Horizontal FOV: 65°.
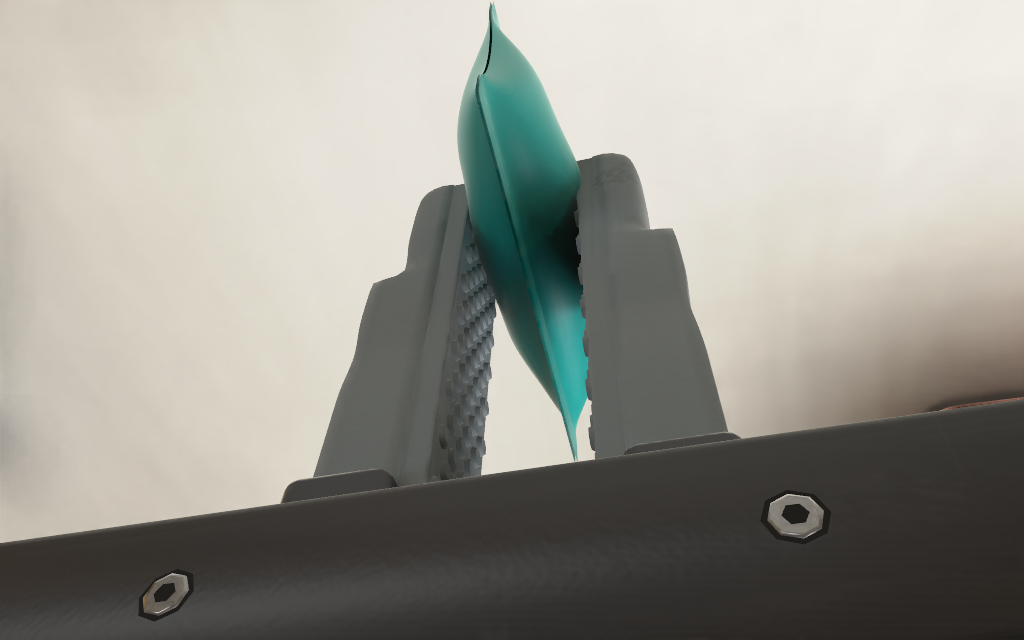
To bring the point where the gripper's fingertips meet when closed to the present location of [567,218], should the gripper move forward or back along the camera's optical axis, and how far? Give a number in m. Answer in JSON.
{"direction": "back", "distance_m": 0.020}

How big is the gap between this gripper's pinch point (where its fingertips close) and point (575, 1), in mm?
124

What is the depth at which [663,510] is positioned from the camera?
0.061 metres

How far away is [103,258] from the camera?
12.20 inches

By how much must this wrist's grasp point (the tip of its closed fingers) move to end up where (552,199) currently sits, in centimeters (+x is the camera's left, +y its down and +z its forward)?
(-0.2, 0.0, -2.4)

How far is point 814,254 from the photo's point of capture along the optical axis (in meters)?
0.299

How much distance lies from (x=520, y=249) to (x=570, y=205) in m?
0.017

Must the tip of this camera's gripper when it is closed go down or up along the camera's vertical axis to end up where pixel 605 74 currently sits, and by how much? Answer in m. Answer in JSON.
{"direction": "up", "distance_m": 0.060}

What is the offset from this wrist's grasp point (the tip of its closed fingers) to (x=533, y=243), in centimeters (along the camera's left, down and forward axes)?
(0.1, 0.7, -2.3)

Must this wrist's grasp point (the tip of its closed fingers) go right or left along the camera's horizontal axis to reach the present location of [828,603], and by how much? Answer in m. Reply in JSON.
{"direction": "right", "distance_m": 0.016}

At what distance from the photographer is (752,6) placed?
0.246 meters

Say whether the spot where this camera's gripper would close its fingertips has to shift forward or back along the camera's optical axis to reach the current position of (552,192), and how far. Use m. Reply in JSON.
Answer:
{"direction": "back", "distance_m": 0.025}

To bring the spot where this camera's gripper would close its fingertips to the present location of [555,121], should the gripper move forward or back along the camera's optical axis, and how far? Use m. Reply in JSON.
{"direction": "back", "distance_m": 0.022}

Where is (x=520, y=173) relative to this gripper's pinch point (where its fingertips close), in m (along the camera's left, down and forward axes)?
(0.003, -0.003, -0.030)

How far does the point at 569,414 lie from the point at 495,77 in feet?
0.204

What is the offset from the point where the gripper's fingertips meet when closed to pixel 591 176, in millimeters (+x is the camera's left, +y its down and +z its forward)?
(-9, -5, -14)

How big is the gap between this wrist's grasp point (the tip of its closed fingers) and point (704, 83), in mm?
137

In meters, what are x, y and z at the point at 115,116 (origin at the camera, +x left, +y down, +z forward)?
(0.136, -0.070, 0.274)

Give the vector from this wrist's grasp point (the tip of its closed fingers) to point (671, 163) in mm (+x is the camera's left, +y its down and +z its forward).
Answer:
(-51, -35, 127)

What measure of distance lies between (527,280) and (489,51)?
43 millimetres
